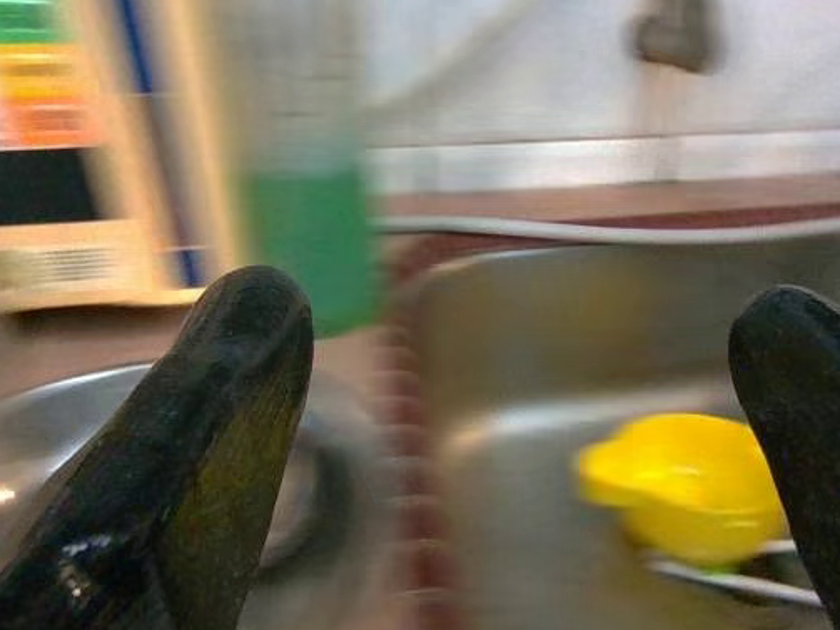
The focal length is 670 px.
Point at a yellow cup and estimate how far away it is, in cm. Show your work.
Position in the image: (690, 483)
Edges: (652, 416), (705, 568)
Apparent size = sqrt((705 - 652)^2 + (568 - 416)^2) = 161 px
Real size: about 9.5 cm
Depth = focal length * real size / apparent size = 670 * 9.5 / 161 = 39.5 cm
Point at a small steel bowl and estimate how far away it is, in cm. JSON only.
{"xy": [22, 426], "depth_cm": 22.5}
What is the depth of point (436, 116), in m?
0.473
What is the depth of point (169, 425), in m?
0.065
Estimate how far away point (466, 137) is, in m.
0.485
